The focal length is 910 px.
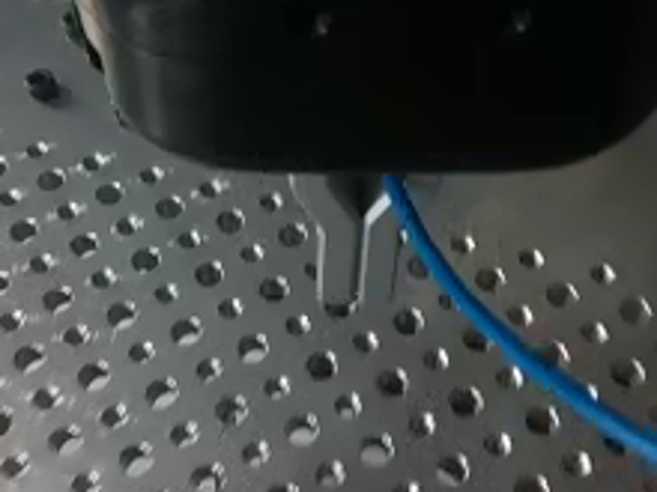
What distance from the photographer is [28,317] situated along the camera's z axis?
258 mm

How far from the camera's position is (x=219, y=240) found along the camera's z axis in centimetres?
27.2

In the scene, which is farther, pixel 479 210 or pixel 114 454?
pixel 479 210

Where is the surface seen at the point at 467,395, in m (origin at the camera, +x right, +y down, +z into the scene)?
(0.037, 0.040, 0.246)

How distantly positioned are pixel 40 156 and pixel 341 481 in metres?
0.143

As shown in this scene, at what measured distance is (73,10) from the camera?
0.319 m

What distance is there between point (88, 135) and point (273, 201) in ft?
0.218

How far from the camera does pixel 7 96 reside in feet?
0.992

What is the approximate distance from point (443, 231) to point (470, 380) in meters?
0.049

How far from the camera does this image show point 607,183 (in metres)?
0.282

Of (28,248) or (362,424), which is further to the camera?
(28,248)

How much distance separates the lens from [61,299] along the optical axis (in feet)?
0.857

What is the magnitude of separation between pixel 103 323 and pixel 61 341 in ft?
0.041

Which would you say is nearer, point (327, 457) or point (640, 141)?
point (327, 457)

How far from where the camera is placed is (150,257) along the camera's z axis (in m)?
0.270

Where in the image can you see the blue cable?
[598, 418]

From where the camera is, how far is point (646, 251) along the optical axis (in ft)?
0.884

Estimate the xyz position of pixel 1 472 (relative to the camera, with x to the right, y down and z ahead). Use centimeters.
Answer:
(-8.5, 5.9, 23.3)
